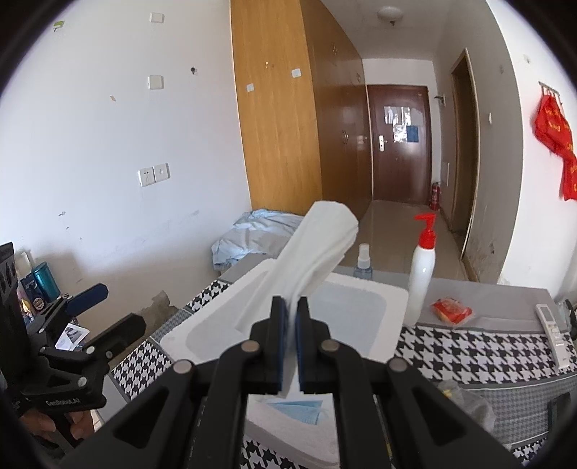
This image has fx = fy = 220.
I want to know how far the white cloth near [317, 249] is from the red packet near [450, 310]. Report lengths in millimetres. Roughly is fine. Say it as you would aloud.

three hundred fifty-eight millimetres

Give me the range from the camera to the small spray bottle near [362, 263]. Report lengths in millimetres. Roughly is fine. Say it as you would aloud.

three hundred seventy millimetres

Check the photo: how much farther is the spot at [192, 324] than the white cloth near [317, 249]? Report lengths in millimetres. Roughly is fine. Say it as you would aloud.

fifty-one millimetres

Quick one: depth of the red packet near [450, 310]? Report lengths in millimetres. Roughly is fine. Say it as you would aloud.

three hundred seventeen millimetres

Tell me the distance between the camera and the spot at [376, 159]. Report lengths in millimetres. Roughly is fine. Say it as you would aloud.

three thousand two hundred seventy-nine millimetres

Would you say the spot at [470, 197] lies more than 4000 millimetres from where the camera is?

no

